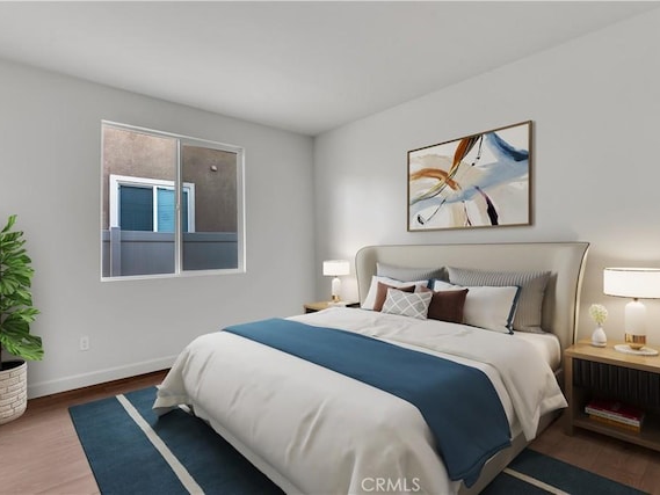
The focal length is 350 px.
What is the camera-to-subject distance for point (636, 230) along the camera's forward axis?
241cm

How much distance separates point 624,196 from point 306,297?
3399 millimetres

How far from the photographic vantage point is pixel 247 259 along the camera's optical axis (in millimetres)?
4118

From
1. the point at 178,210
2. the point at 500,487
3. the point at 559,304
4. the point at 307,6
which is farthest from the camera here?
the point at 178,210

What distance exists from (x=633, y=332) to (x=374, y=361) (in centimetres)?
168

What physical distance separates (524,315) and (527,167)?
1.19 metres

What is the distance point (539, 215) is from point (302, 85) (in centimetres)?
234

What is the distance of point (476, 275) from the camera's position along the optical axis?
9.57 ft

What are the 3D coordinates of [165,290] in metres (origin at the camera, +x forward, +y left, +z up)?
(3.49, 1.68, -0.44)

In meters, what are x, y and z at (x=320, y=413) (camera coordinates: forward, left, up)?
(1.44, 0.04, -0.68)

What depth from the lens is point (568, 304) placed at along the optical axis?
8.25ft

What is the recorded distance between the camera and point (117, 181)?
3.34m

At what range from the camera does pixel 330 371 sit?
67.4 inches

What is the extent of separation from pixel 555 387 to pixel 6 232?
12.9ft

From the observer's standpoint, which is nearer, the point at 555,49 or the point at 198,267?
the point at 555,49

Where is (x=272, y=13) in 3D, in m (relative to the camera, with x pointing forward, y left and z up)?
(2.23, 0.38, 1.50)

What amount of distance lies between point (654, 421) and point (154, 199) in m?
4.39

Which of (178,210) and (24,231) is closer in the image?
(24,231)

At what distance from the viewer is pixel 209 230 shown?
397cm

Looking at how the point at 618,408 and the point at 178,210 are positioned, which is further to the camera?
the point at 178,210

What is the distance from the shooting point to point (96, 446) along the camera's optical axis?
2.08 m

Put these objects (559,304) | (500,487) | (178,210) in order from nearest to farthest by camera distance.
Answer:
(500,487), (559,304), (178,210)

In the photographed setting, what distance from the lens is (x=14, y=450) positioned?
2.07m
